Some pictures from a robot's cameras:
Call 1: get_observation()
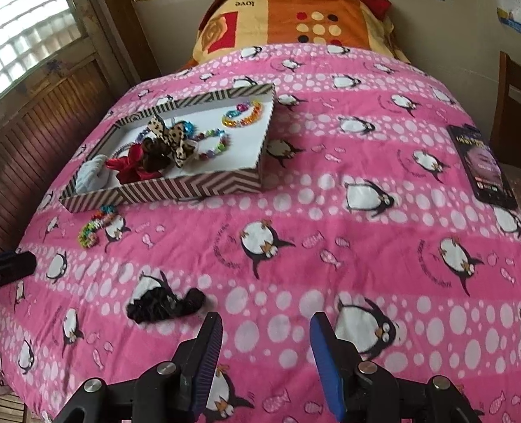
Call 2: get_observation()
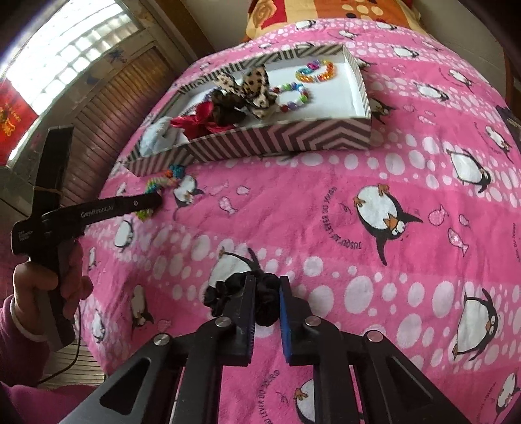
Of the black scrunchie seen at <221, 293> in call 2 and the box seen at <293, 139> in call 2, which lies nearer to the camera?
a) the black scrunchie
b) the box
a) the black scrunchie
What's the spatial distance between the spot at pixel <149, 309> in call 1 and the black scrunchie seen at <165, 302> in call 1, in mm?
18 mm
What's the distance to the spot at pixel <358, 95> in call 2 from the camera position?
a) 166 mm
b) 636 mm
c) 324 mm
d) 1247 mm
a) 166 mm
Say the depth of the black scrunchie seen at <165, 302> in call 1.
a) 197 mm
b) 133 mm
a) 197 mm
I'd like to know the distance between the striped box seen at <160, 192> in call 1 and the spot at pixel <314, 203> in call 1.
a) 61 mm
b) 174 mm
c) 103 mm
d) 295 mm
b) 174 mm
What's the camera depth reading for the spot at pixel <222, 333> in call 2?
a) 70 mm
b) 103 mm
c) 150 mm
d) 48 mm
a) 70 mm
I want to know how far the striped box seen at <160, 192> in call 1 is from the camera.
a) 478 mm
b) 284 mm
b) 284 mm
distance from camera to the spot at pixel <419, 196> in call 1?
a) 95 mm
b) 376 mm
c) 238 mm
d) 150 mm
c) 238 mm
